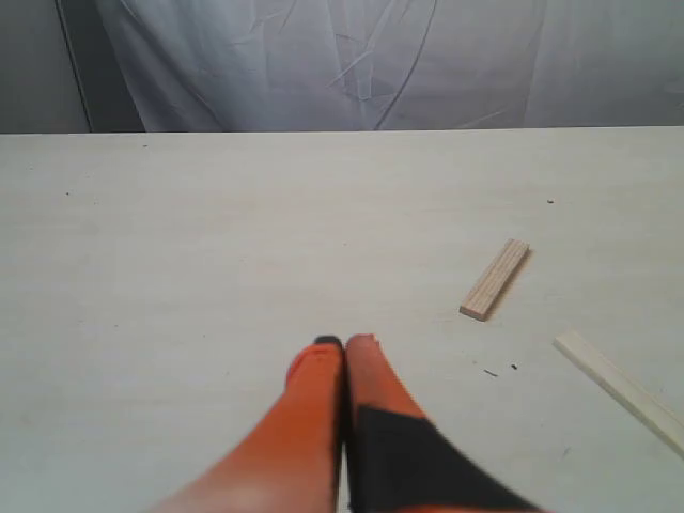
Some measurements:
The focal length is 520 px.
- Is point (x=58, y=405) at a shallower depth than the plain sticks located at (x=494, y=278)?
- Yep.
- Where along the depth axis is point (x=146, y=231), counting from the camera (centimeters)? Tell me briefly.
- Measured from the camera, point (x=146, y=231) is 47.9 cm away.
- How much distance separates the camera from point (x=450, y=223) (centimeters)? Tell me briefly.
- In this image, the depth of point (x=450, y=223) is roughly 50.1 cm.
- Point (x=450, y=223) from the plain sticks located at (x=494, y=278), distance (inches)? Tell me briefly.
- The Euclidean distance from point (x=450, y=223) to the plain sticks located at (x=494, y=278) measures 3.7 in.
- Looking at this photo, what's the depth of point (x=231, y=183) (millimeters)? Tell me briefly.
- Point (x=231, y=183) is at a depth of 558 mm.
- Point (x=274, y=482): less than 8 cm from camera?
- Yep.
